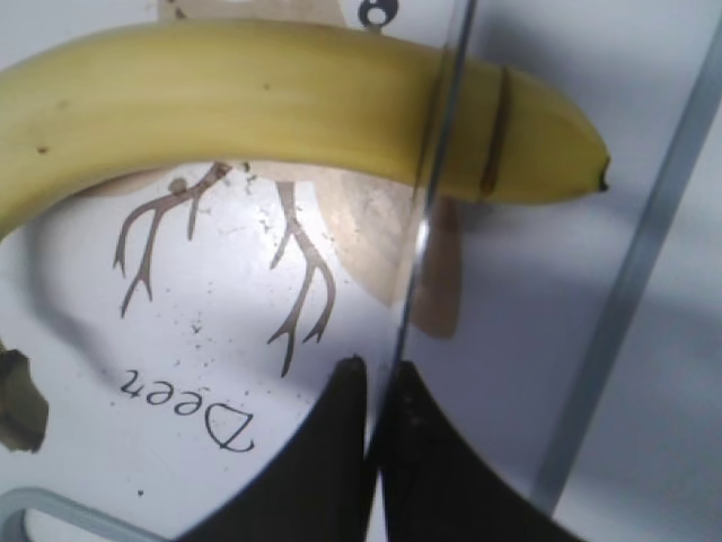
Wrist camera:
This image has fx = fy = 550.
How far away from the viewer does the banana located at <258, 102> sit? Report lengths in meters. Roughly 0.127 m.
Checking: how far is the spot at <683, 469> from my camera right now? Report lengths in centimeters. It's 16.5 cm away.
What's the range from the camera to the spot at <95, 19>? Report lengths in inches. Approximately 6.4 in.
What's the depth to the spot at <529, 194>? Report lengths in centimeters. The depth is 13.2 cm.
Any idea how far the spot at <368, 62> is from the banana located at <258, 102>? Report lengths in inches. About 1.0 in apart.
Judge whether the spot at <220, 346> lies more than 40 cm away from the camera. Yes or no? No
